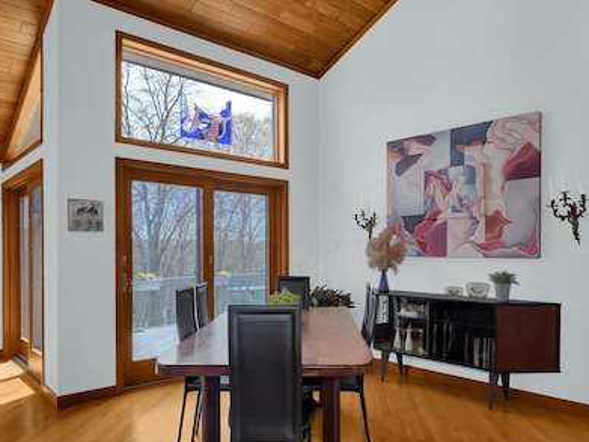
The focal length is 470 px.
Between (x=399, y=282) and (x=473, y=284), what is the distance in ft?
3.16

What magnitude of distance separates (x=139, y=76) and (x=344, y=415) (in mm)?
3544

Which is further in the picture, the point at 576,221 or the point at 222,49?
the point at 222,49

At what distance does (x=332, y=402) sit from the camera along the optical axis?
2423 millimetres

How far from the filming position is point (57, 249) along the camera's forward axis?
386cm

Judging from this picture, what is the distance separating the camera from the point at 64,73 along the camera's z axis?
3.97 meters

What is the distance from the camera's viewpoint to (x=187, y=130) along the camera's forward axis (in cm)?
486

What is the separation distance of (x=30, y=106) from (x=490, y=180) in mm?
4400

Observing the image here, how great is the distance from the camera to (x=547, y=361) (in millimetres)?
3515

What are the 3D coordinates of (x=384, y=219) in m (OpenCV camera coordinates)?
(0.97, -0.01, 4.97)

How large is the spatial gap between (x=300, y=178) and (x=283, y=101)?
2.96 feet

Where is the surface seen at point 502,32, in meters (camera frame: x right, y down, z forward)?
(1.81, -1.62, 4.07)

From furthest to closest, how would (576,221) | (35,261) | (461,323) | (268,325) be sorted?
(35,261) > (461,323) > (576,221) > (268,325)

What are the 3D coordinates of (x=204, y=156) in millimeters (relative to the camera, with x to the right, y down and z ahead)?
(-892, -638, 4852)

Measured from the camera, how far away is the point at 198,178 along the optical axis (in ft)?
16.1

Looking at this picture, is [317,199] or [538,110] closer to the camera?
[538,110]

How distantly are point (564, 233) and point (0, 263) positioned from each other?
5.83 metres

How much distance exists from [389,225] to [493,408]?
2.04 m

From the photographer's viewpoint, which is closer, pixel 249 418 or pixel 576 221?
pixel 249 418

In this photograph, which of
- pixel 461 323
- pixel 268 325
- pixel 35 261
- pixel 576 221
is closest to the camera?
pixel 268 325

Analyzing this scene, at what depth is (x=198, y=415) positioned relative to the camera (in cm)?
309

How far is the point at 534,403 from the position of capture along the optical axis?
12.0 ft

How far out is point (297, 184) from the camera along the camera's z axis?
5.60 meters
